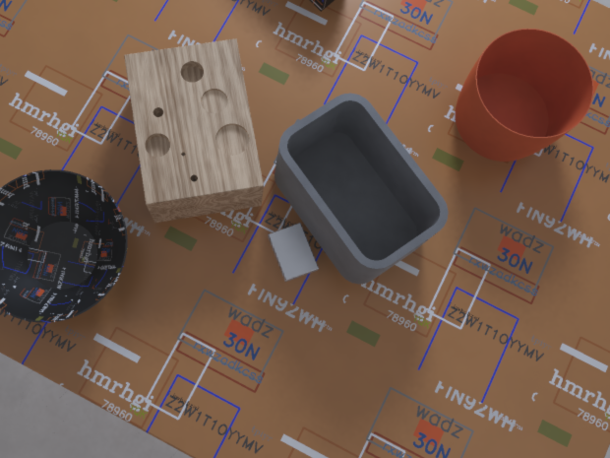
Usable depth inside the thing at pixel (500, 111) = 8.0 cm
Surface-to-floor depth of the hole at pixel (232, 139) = 0.4 cm
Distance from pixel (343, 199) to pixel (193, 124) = 18.1 cm
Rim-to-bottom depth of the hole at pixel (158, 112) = 1.3 cm
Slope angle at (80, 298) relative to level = 51 deg
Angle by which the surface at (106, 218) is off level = 52 deg
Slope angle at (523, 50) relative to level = 86 deg
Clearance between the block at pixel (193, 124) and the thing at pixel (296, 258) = 3.5 cm
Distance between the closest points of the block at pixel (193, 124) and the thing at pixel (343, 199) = 2.0 cm
